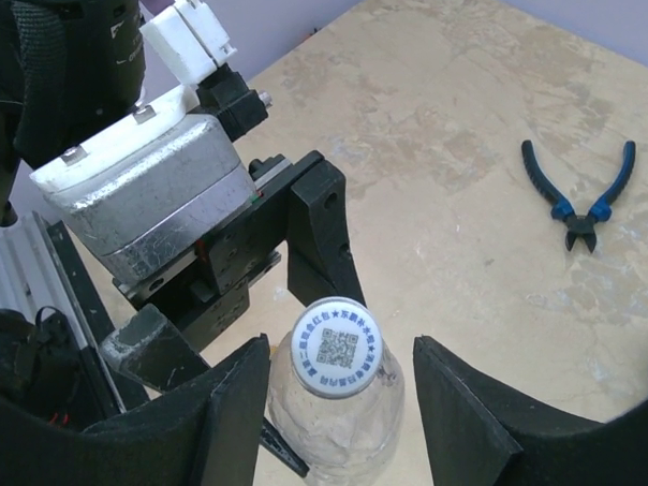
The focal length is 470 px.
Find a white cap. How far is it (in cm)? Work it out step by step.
Position in the image: (338, 343)
Edge pixels: (337, 297), (337, 397)
Apparent size = 397 - 297 = 100 px
Real size ≈ 3.1 cm
Distance = focal length × real size / apparent size = 470 × 3.1 / 100 = 14.6 cm
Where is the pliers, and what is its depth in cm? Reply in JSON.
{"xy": [582, 229], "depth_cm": 46.9}
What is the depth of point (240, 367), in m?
0.11
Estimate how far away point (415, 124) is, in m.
0.61
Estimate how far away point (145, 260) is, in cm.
10.8
